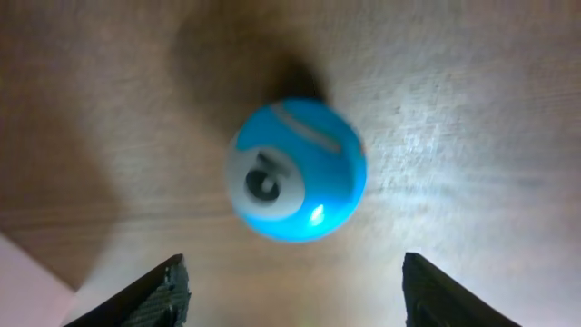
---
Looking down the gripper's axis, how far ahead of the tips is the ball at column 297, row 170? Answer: About 0.020 m along the axis.
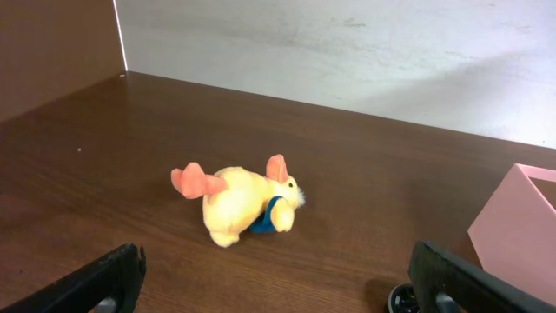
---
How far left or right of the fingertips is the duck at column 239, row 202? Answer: My estimate is 0.038 m left.
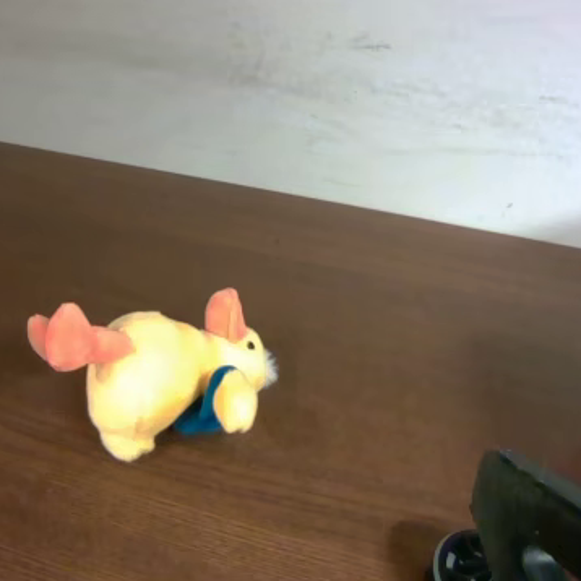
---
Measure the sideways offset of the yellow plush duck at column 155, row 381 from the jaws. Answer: Looks like 0.038 m left.
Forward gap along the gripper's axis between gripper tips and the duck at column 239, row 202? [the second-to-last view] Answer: 0.148 m along the approach axis.
